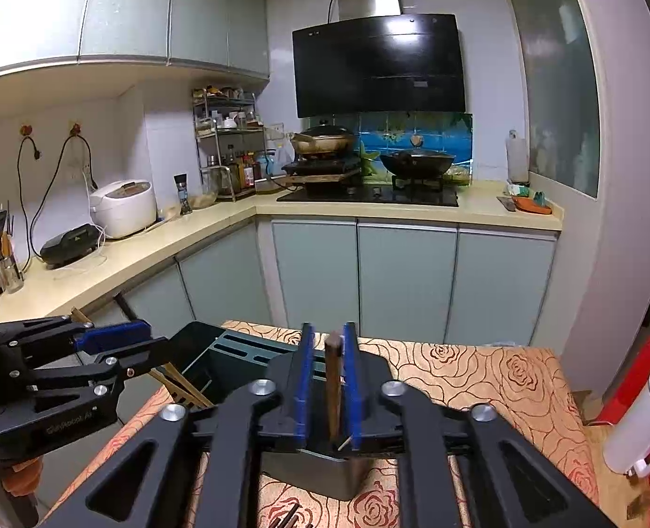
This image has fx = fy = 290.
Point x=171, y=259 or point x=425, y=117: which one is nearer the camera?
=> point x=171, y=259
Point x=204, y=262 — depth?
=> roughly 37.7 inches
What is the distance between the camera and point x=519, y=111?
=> roughly 41.4 inches
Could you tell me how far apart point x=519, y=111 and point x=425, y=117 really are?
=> roughly 19.9 inches
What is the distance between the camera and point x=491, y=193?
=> roughly 45.5 inches
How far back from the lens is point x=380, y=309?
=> roughly 45.7 inches
